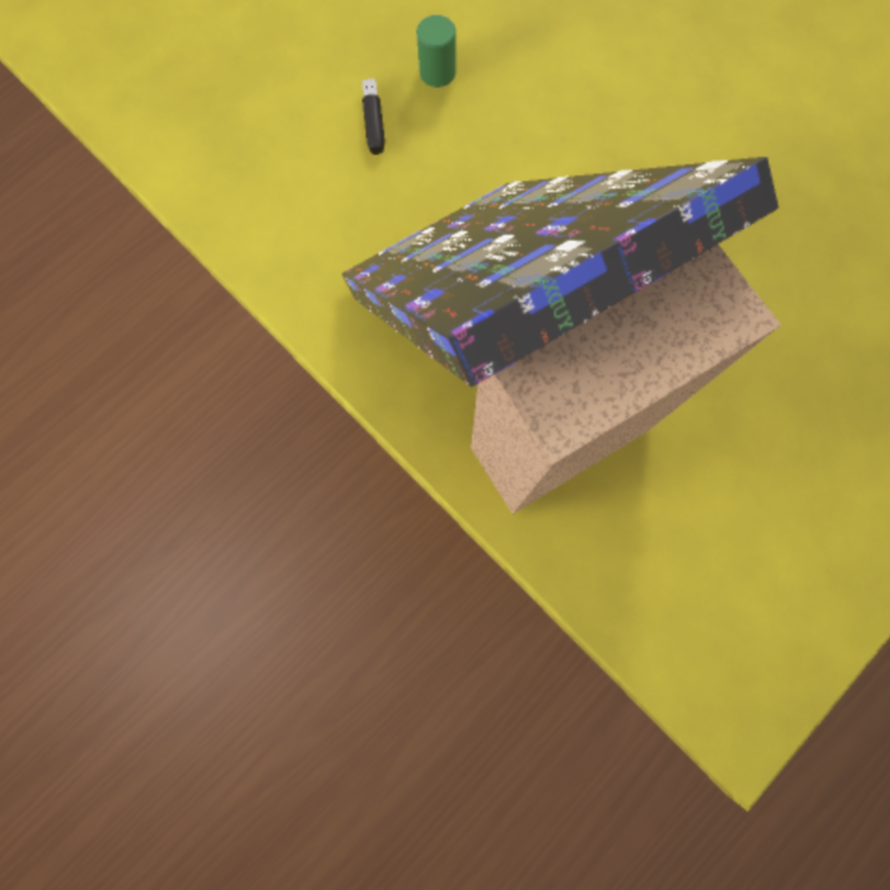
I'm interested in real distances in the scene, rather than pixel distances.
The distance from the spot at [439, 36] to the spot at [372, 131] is 0.066m.
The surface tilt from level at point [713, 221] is 36 deg.
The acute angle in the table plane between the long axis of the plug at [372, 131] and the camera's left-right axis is 83 deg.
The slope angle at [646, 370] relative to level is 0 deg.
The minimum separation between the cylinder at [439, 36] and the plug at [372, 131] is 0.029m.
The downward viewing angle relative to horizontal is 78 deg.
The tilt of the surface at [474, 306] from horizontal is 54 deg.
